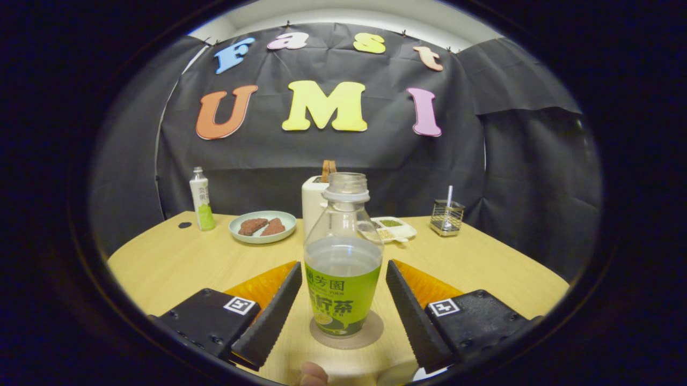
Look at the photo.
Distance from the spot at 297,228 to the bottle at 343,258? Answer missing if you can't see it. It's about 42.4cm.
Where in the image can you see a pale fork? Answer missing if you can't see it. missing
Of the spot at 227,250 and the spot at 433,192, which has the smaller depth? The nearer one is the spot at 227,250.
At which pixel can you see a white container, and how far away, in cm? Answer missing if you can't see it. 313,206, 34.9cm
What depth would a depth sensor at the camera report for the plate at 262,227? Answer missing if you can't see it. The camera is 45.8cm from the plate at 262,227.
